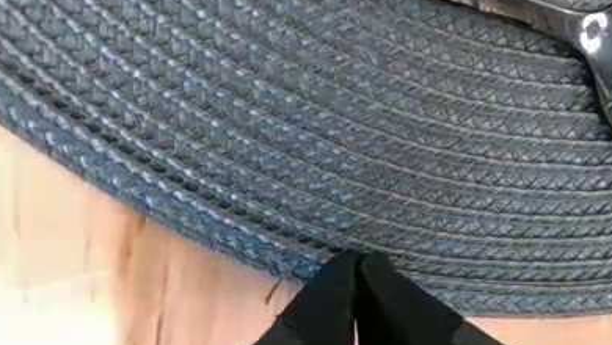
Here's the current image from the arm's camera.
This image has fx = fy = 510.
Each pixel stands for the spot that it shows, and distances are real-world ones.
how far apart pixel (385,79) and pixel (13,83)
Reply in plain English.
I get 6.7 cm.
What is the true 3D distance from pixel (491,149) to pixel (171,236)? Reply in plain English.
6.8 cm
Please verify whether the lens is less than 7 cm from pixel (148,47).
nope
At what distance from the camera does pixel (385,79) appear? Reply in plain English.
Pixel (385,79) sits about 10.0 cm away.
